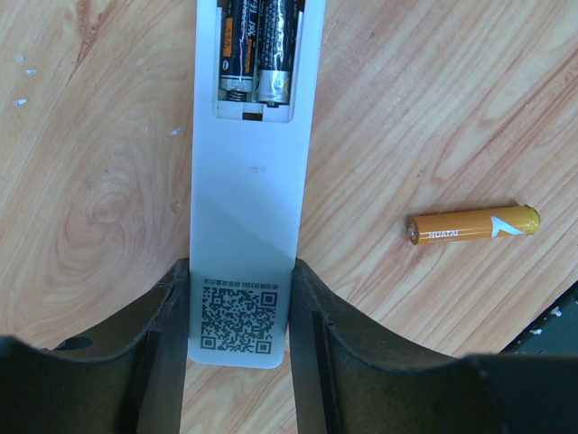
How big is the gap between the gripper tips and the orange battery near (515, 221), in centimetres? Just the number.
9.9
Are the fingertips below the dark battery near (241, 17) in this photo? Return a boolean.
true
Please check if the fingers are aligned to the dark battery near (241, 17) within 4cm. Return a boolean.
false
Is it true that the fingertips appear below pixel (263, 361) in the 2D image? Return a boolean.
false
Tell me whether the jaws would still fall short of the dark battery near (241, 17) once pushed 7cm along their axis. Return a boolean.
false
